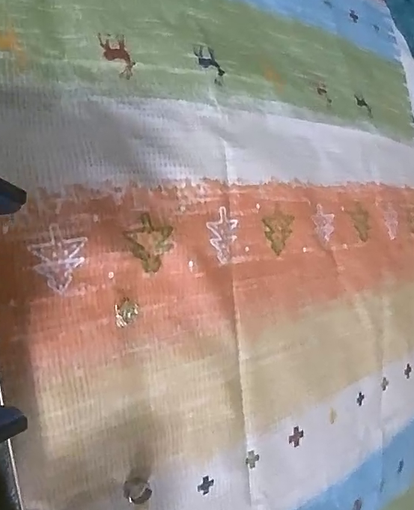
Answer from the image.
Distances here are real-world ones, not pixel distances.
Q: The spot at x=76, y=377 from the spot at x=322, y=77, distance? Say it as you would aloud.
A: Thirty-nine centimetres
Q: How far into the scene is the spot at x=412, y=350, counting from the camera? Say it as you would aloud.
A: Fifty-six centimetres
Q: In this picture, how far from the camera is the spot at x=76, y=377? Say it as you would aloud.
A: Twenty-seven centimetres
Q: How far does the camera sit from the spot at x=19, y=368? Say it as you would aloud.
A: Twenty-four centimetres
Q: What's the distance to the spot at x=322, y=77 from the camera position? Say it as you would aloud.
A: Forty-six centimetres
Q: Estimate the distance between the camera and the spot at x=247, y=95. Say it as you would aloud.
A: Thirty-eight centimetres
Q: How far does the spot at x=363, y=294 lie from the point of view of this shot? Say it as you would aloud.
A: Forty-eight centimetres
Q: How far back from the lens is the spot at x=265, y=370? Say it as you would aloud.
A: Thirty-eight centimetres
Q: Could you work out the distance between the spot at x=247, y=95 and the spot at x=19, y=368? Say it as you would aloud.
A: Twenty-eight centimetres
